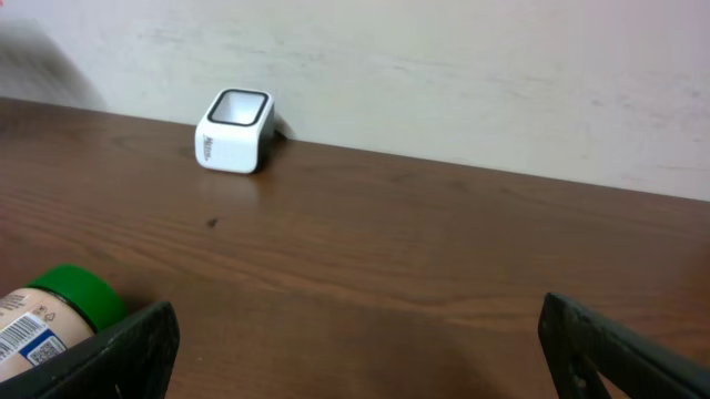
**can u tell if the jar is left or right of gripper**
left

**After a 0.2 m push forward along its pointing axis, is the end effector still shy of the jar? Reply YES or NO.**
NO

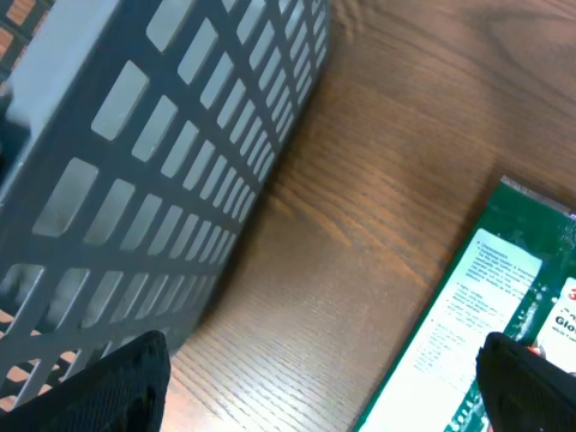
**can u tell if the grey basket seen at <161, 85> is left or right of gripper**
left

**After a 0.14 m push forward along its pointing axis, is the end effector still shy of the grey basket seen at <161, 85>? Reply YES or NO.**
NO

